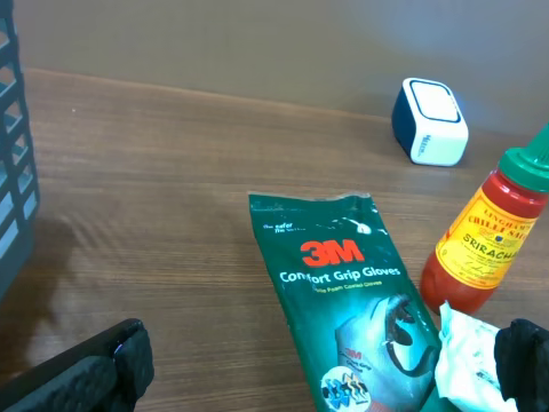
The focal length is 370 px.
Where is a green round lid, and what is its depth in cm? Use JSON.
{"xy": [527, 166], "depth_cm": 25.5}
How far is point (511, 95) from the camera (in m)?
0.687
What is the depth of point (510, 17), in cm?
59.3
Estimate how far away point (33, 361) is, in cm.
23.3
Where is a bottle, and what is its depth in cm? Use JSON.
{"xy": [471, 258], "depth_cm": 29.5}
